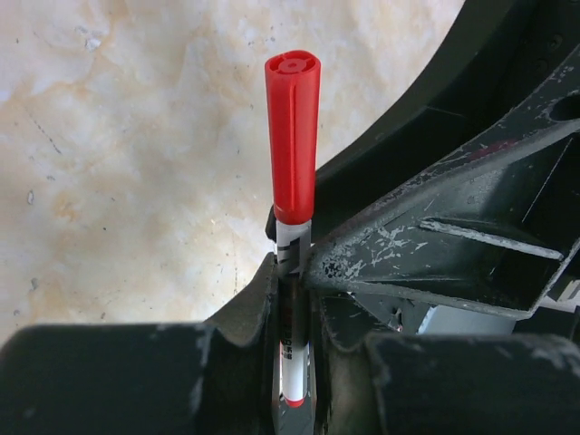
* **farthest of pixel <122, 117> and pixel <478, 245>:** pixel <122, 117>
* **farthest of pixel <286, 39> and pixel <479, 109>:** pixel <286, 39>
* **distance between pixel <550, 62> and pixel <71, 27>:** 21 centimeters
